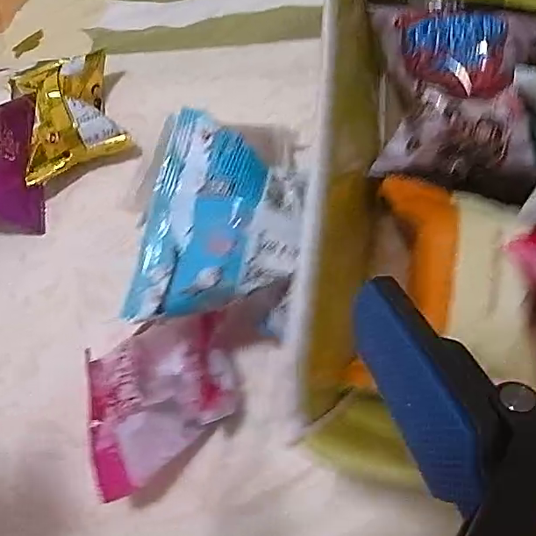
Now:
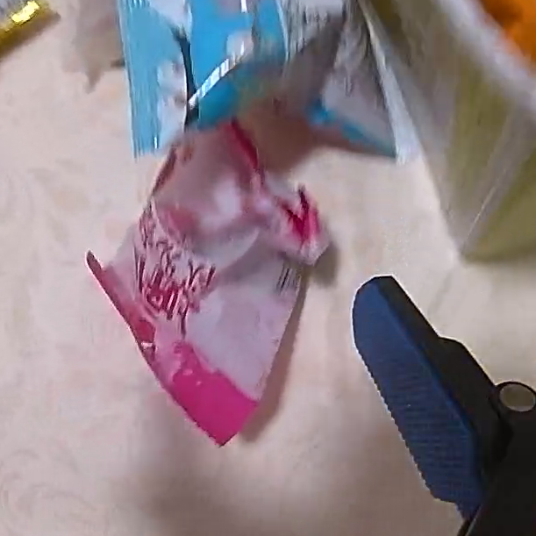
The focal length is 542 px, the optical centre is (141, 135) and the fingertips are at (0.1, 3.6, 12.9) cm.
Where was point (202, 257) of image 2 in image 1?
[138, 392]
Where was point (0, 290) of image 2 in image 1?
[24, 342]
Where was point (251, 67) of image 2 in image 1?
[209, 294]
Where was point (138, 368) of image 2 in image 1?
[85, 434]
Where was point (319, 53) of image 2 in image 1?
[271, 292]
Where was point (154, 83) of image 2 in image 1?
[148, 276]
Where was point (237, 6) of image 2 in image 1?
[217, 249]
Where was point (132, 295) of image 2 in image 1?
[100, 388]
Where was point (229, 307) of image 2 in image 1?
[145, 426]
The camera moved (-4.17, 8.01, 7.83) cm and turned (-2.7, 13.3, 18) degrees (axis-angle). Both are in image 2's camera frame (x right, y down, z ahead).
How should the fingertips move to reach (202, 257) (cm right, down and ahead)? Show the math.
Same point in image 1: (138, 392)
Lens distortion: too large to triangulate
Estimated depth ~ 18.1 cm
Right of the camera = (x - centre x) * depth / focal length = (202 - 141) * 18.1 / 542 = 2.0 cm
Down from the camera = (y - centre y) * depth / focal length = (257 - 135) * 18.1 / 542 = 4.1 cm
Offset = (right, down, depth) - fingertips = (2.0, 4.1, 18.1) - (0.1, 3.6, 12.9) = (1.9, 0.5, 5.2) cm
Is that point where the fingertips would close? no
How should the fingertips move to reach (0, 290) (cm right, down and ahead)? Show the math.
Same point in image 1: (24, 342)
Lens distortion: too large to triangulate
Estimated depth ~ 25.5 cm
Right of the camera ~ -7.0 cm
Down from the camera ~ 7.7 cm
Offset = (right, down, depth) - fingertips = (-7.0, 7.7, 25.5) - (0.1, 3.6, 12.9) = (-7.1, 4.1, 12.6) cm
Is that point where the fingertips would close? no
